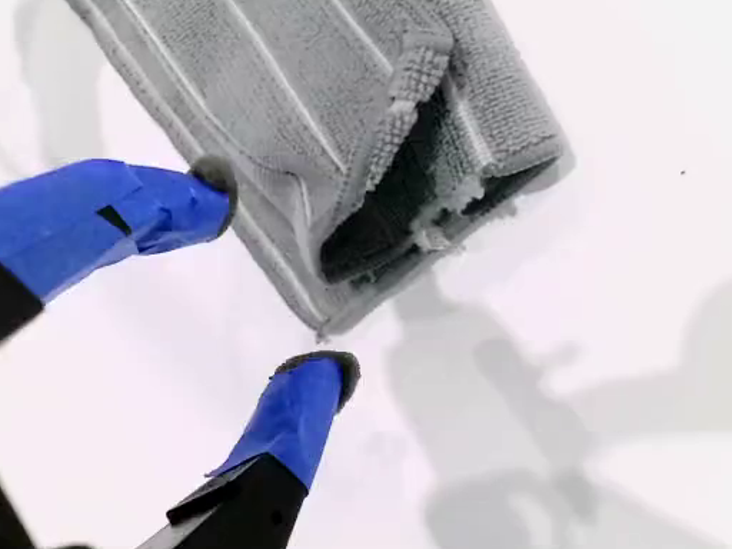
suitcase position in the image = no suitcase in this image
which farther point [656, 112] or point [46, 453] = point [46, 453]
